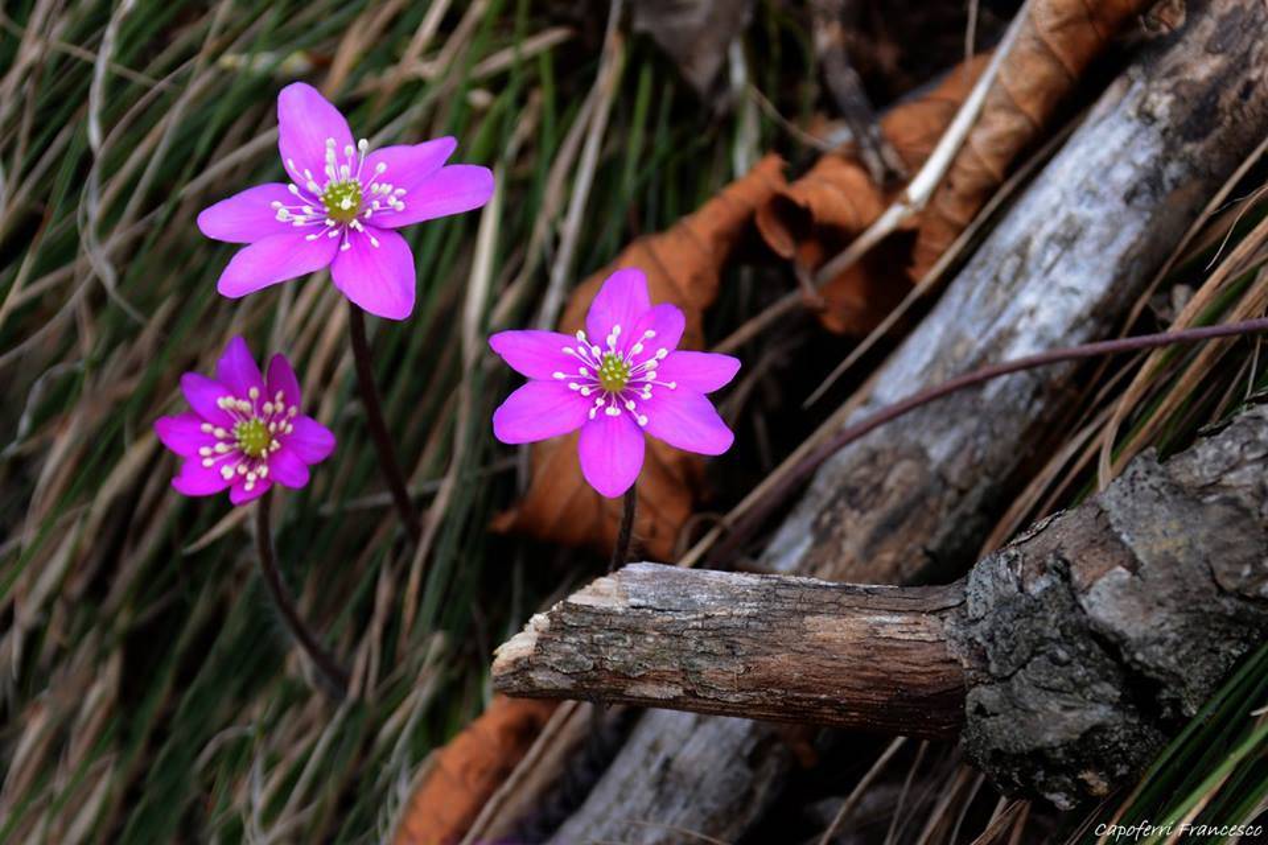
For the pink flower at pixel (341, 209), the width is 1.1 inches.
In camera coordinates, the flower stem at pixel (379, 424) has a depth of 6.9 inches.
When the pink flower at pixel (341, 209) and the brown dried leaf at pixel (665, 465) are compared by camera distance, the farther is the brown dried leaf.
